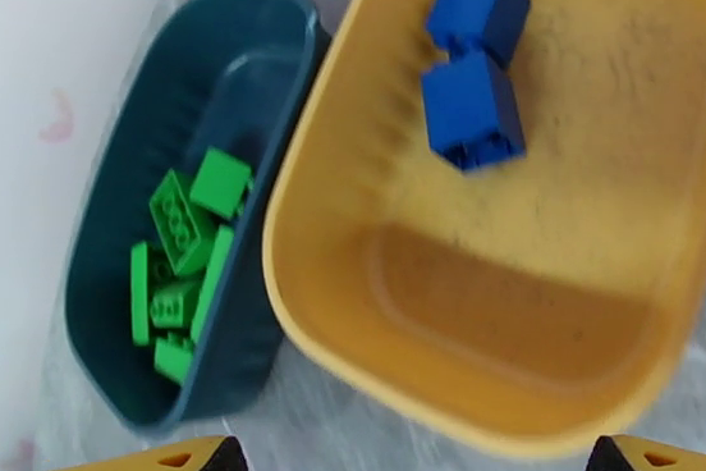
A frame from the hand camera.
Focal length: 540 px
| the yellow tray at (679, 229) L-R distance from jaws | 0.10m right |
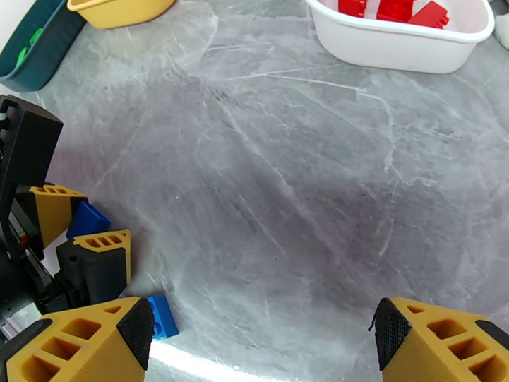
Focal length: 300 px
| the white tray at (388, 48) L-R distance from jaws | 0.09m right |
